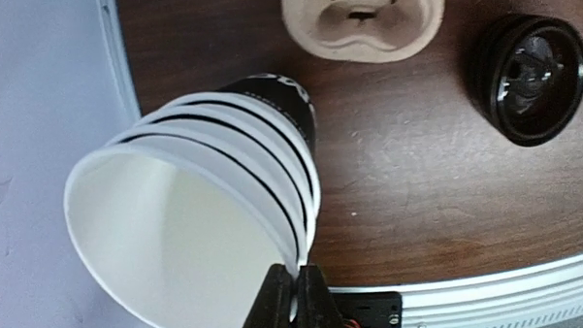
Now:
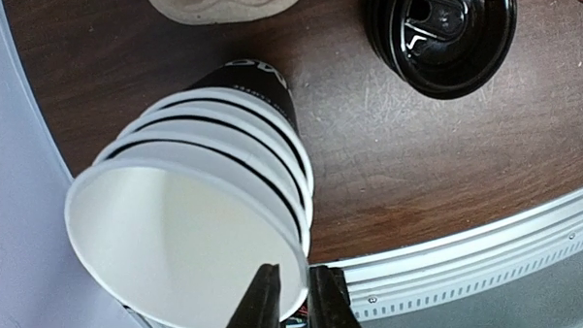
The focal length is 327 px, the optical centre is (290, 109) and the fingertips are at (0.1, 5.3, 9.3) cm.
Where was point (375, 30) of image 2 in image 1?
[477, 82]
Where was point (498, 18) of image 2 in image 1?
[571, 81]
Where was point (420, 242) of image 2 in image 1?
[475, 275]
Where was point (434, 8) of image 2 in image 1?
[524, 69]
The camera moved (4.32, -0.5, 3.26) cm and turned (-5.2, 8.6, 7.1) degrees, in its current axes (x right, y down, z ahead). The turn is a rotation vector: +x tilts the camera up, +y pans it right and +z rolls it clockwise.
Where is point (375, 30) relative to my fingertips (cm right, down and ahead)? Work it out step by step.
Match in image 1: (477, 82)
Lens distortion: too large to triangulate
Estimated depth: about 17.4 cm
Right of the camera: about 4.7 cm
Down from the camera: about -4.4 cm
From the fingertips = (right, down, depth) - fingertips = (4.7, -4.4, 17.4) - (0.1, 5.3, 9.3) = (4.6, -9.7, 8.1) cm
Between the fingers? no
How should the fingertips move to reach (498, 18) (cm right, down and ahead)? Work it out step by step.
Match in image 1: (571, 81)
Lens distortion: too large to triangulate
Estimated depth: about 16.6 cm
Right of the camera: about 12.6 cm
Down from the camera: about -5.5 cm
From the fingertips = (right, down, depth) - fingertips = (12.6, -5.5, 16.6) - (0.1, 5.3, 9.3) = (12.5, -10.8, 7.3) cm
Between the fingers? no
